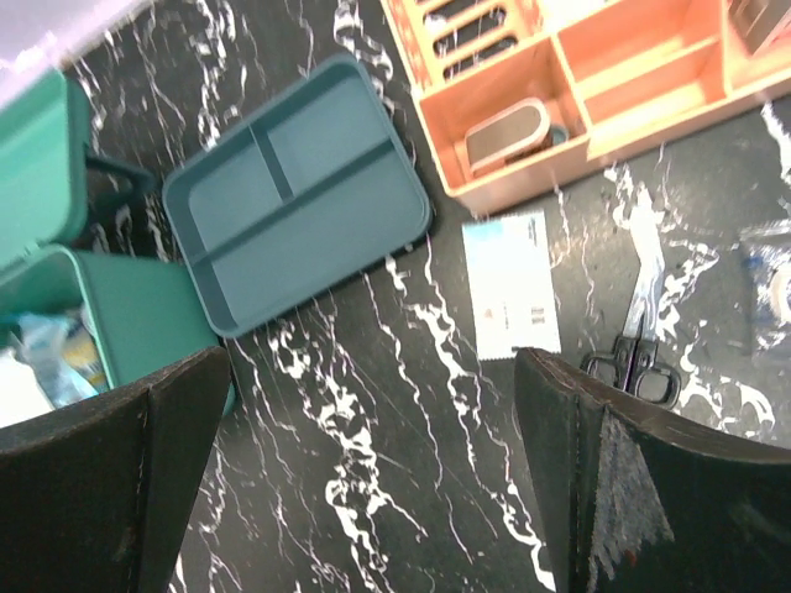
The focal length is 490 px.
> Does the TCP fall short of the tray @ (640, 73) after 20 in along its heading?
Nope.
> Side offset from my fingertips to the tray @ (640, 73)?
149 mm to the right.
